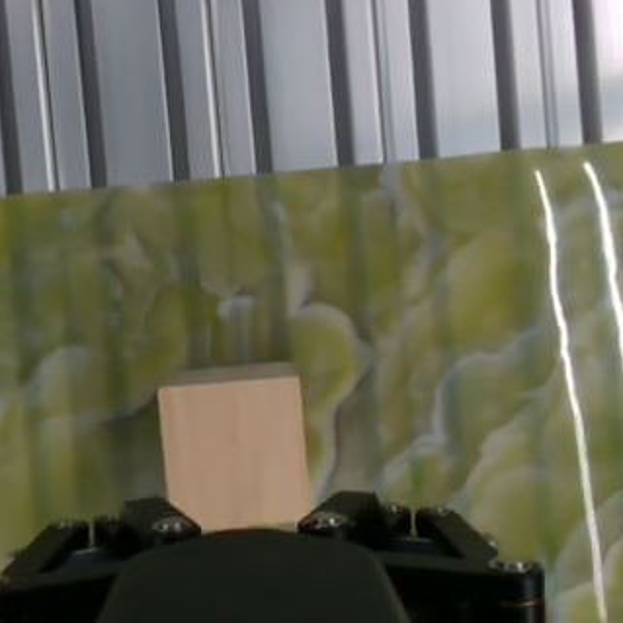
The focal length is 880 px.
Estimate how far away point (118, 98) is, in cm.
42.3
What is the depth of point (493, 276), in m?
0.427
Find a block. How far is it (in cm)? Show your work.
Position in the image: (233, 409)
Opposite edges: (165, 454), (303, 440)
Span in pixels = sqrt((303 - 165)^2 + (454 - 440)^2) = 139 px
Real span: about 5.8 cm
Depth = focal length * real span / span in pixels = 880 * 5.8 / 139 = 36.7 cm
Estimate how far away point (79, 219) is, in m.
0.420
